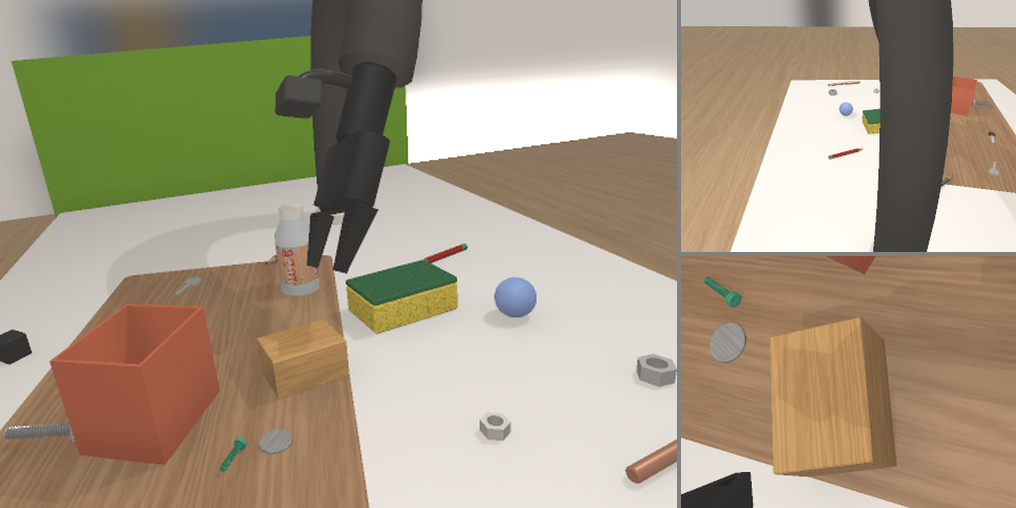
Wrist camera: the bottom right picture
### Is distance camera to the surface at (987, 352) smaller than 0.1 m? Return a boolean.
False

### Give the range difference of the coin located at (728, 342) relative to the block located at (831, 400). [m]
About 0.077 m.

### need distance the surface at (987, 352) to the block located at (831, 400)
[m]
About 0.083 m.

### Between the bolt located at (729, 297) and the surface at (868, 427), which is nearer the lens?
The surface at (868, 427).

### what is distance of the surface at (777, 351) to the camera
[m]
About 0.231 m.

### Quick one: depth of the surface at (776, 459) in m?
About 0.217 m.

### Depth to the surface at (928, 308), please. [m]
About 0.245 m.

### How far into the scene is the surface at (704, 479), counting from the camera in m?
About 0.277 m.

